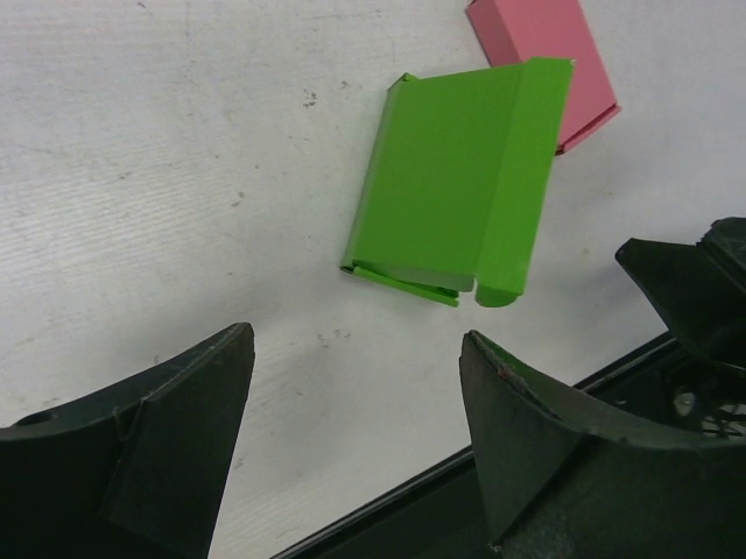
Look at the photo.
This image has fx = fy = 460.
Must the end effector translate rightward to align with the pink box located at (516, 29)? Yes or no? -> Yes
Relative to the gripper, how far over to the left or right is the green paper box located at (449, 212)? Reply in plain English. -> I need to move sideways to line up with the green paper box located at (449, 212), and the move is 5 centimeters right.
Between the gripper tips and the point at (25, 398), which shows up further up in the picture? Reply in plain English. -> In the picture, the gripper tips appear further up.
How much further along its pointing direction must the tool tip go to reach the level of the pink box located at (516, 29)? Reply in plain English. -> The fingertips would draw even with the pink box located at (516, 29) after a forward move of 26 centimeters.
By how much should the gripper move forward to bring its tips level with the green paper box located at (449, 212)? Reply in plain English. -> The forward distance from the fingertips along the gripper's pointing direction to the green paper box located at (449, 212) is 10 centimeters.
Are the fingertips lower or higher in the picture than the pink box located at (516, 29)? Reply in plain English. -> The fingertips are lower in the picture.
